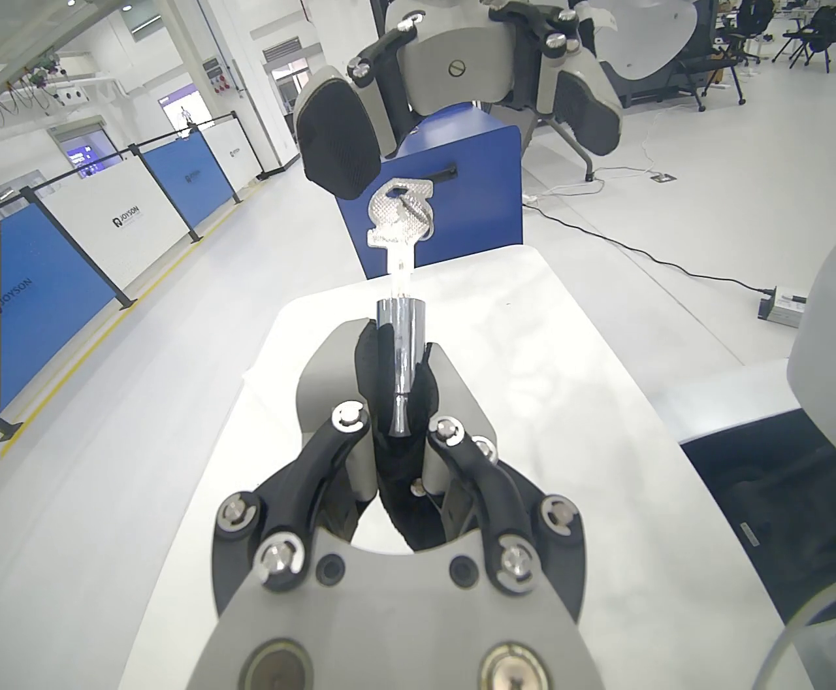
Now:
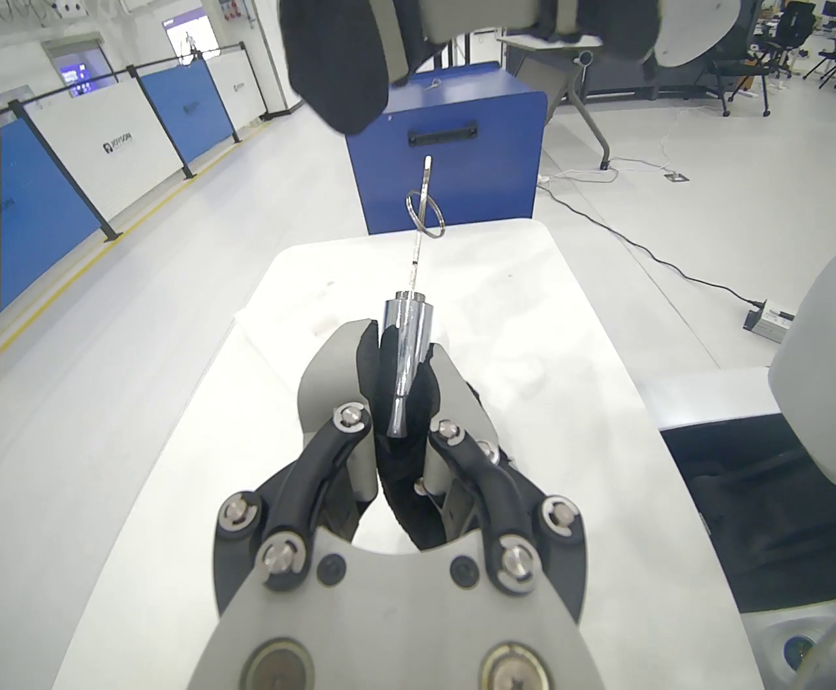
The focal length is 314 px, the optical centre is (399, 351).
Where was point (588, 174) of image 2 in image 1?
[575, 188]
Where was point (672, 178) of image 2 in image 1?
[659, 179]
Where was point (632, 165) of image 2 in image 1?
[617, 173]
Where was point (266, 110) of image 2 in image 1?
[262, 170]
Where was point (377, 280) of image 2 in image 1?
hidden
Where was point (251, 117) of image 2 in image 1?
[249, 178]
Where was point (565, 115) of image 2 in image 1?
[543, 136]
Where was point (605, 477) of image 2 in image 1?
[635, 507]
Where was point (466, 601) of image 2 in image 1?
on the gripper
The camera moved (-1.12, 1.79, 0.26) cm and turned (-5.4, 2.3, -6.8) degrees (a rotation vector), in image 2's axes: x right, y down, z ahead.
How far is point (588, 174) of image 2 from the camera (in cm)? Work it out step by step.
Same point in image 1: (575, 188)
Lens distortion: small
Without the rotation = (575, 188) rotated by (5.4, -2.3, 6.8) degrees = (588, 175)
Shift in y = 175 - 174 = 1 px, too small to triangulate
Depth by eye ≈ 216.6 cm
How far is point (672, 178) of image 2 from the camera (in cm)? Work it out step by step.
Same point in image 1: (659, 179)
Lens distortion: too large to triangulate
Depth by eye ≈ 196.9 cm
